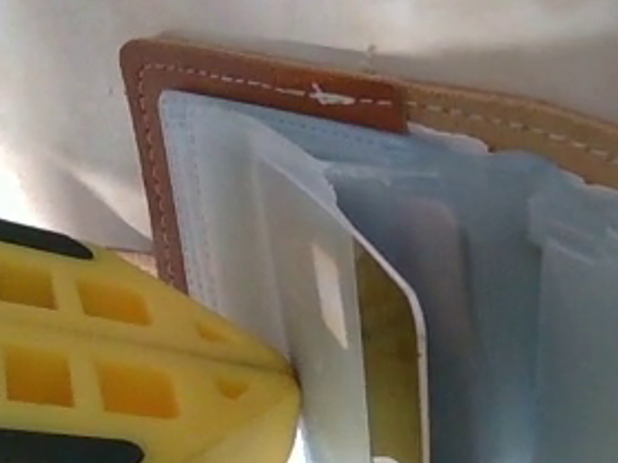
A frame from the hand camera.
measured depth of point [306, 457]: 137 mm
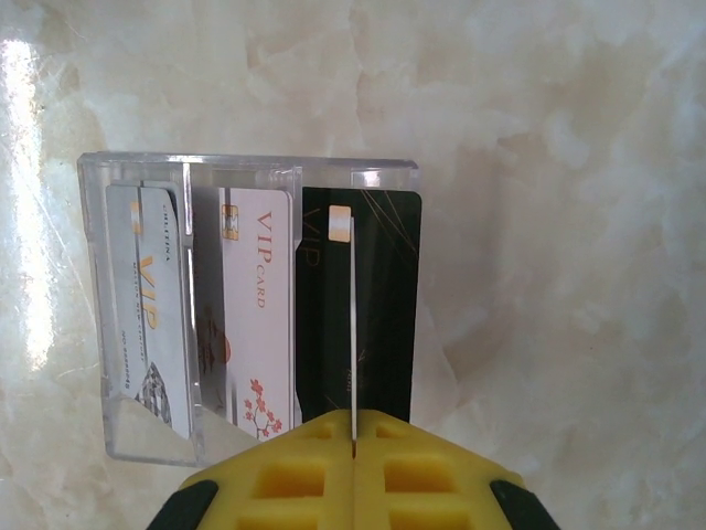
measured depth of point [85, 24]: 161 mm
